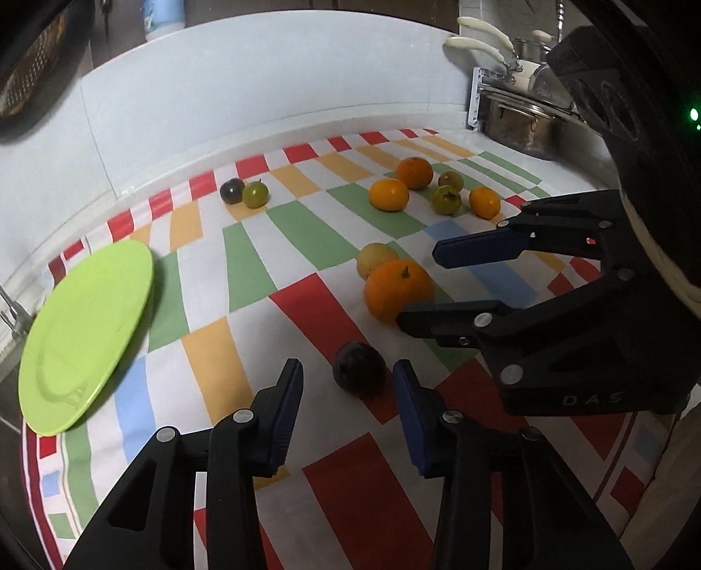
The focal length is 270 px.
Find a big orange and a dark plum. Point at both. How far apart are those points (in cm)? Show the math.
Big orange: pixel (398, 290), depth ≈ 13.8 cm
Dark plum: pixel (358, 368), depth ≈ 12.2 cm
Difference across the image ≈ 4.2 cm
Depth difference = 13.8 − 12.2 = 1.6 cm
Distance = √(difference across the image² + depth difference²) = √(4.2² + 1.6²) = 4.5 cm
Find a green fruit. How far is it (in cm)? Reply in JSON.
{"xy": [248, 192], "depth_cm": 25.0}
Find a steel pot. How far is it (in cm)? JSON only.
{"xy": [519, 125], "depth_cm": 38.4}
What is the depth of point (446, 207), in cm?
22.8
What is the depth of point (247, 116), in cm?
30.5
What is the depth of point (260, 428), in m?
0.074
